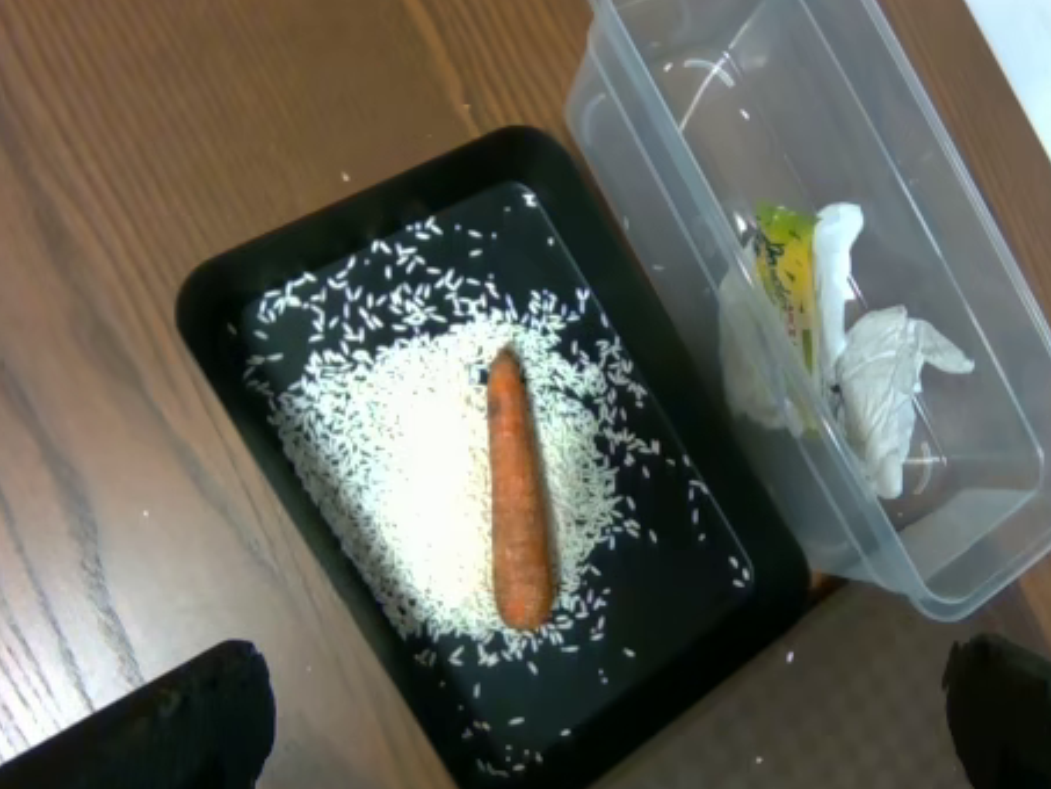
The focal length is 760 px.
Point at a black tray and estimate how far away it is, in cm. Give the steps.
Position in the image: (694, 623)
Edge pixels: (347, 201), (668, 720)
Size in pixels = √((668 - 347)² + (720 - 201)²) = 610 px
Actual size ≈ 28.2 cm
Distance = focal length × actual size / size in pixels = 760 × 28.2 / 610 = 35.1 cm
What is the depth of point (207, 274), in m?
0.311
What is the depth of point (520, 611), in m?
0.335
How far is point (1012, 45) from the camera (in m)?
0.494
